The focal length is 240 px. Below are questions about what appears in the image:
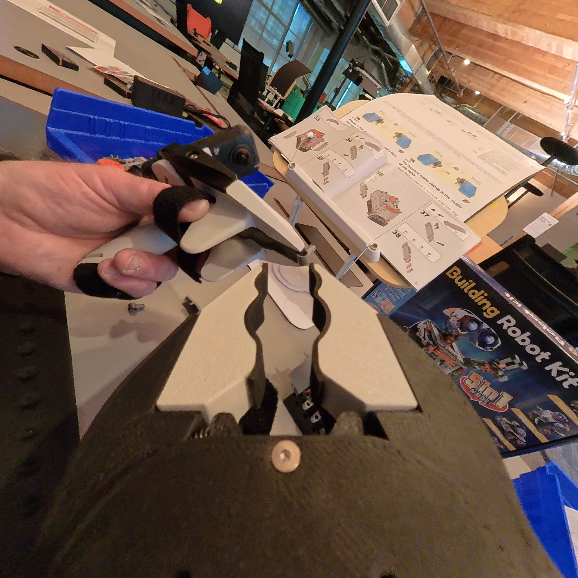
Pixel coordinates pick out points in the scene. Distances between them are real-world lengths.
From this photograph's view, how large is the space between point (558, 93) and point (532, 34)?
42.29 inches

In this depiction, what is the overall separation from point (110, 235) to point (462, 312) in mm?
460

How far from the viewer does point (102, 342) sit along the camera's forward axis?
24.2 centimetres

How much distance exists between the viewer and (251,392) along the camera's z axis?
0.071 meters

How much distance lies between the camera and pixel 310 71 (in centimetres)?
255.3

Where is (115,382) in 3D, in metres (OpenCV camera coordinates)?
(-0.162, 0.087, 0.226)

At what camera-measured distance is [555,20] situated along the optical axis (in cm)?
305.2

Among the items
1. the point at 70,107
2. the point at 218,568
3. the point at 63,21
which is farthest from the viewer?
the point at 63,21

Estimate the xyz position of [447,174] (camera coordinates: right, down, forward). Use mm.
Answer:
(250, -181, 382)

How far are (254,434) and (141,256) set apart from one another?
0.208m

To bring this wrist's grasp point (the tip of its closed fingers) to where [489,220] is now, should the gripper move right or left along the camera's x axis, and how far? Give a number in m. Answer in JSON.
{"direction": "right", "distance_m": 0.292}

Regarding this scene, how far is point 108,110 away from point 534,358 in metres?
0.711

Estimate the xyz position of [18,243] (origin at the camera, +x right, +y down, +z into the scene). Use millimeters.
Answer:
(-177, -30, 159)

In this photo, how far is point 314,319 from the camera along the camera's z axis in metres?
0.115

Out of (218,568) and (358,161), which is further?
(358,161)

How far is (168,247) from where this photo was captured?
0.629 ft

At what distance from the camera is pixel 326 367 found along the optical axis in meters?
0.073

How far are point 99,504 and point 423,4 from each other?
21.649 feet

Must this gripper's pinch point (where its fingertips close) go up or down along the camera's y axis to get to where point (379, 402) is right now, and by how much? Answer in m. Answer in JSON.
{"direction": "down", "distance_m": 0.045}

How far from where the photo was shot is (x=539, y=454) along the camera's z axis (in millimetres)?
2136

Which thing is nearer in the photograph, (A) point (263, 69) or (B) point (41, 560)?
(B) point (41, 560)

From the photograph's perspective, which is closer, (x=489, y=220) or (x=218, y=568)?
(x=218, y=568)

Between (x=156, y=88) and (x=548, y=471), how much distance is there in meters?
1.035

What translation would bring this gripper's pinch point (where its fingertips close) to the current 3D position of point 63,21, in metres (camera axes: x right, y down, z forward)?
(-0.676, -0.784, 0.572)

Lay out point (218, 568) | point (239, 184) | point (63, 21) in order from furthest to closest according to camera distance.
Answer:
point (63, 21), point (239, 184), point (218, 568)

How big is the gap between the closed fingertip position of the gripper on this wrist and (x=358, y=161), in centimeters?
31.4

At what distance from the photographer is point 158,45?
127.6cm
